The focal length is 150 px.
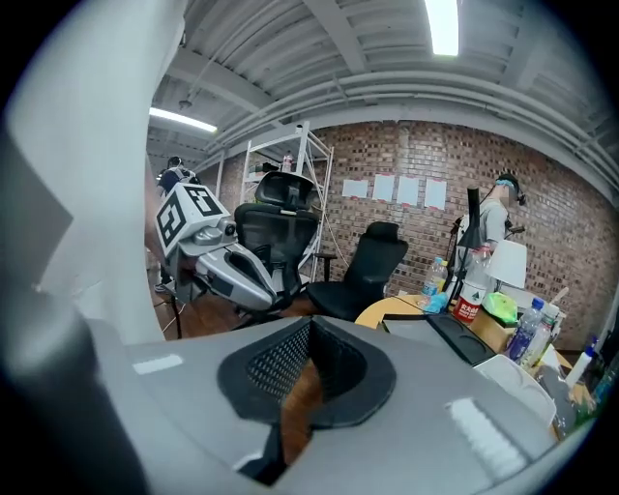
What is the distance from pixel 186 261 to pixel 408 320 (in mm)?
494

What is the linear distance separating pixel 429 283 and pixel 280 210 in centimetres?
75.3

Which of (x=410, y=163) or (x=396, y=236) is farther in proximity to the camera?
(x=410, y=163)

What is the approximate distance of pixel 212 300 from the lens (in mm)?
1407

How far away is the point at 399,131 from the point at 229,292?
1.941 meters

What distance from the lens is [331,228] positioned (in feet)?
5.765

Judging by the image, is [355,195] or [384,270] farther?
[355,195]

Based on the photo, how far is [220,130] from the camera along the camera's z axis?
7.088ft

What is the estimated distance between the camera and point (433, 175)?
1.074 metres

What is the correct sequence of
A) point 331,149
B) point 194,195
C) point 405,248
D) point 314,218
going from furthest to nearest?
point 331,149 > point 405,248 > point 314,218 > point 194,195

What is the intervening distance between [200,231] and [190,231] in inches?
0.65

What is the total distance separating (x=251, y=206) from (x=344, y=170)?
134.9 cm

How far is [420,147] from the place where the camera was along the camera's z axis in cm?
109.3

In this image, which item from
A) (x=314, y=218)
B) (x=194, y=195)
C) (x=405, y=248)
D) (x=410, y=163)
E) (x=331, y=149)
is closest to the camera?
(x=194, y=195)

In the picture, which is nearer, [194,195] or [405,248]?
[194,195]

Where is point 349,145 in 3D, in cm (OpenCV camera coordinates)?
(46.0, -120.2, 149.6)

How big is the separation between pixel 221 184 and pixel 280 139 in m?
2.617

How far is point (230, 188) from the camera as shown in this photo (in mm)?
2860

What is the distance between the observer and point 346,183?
1.581 m

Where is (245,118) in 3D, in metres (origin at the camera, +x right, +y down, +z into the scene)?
(-1.068, -2.099, 1.805)

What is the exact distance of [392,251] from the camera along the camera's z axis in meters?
1.073

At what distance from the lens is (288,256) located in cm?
89.7

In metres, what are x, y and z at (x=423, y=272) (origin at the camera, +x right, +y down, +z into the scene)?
(1.126, 0.253, 1.243)
